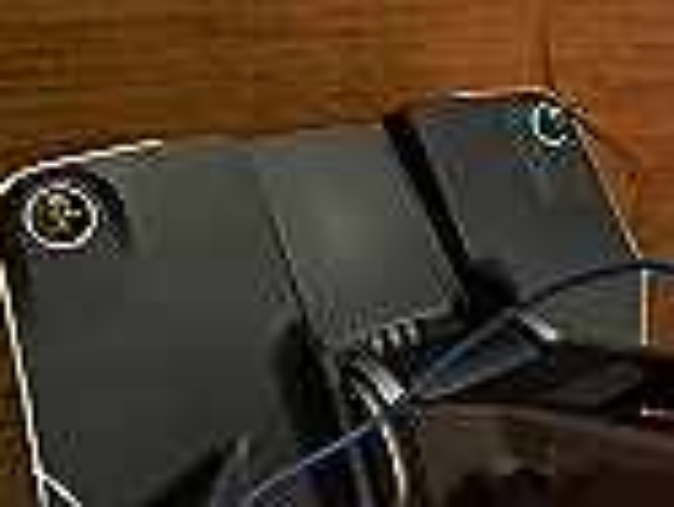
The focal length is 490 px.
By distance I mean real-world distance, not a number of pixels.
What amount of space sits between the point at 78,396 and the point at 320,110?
418mm

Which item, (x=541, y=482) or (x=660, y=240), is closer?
(x=541, y=482)

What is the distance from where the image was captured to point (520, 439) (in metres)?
0.267

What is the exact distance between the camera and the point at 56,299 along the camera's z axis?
0.387 meters

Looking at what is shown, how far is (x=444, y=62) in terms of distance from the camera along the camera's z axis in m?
0.739

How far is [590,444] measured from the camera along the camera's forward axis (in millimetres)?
224

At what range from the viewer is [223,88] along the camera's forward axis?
0.662 meters

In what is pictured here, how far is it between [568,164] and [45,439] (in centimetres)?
61.4

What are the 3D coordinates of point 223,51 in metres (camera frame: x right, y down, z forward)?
(-0.166, -0.297, 0.711)

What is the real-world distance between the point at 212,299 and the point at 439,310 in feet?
0.771

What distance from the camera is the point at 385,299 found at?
0.501m

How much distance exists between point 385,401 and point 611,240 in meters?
0.406

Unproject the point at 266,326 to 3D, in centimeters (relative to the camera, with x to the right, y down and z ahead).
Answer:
(-6.2, 6.4, 42.7)

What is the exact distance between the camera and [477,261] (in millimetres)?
519

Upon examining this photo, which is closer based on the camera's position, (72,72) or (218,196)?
(218,196)

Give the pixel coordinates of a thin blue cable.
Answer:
[574, 283]

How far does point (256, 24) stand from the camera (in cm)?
74.4

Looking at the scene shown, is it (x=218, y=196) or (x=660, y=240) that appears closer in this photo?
(x=218, y=196)
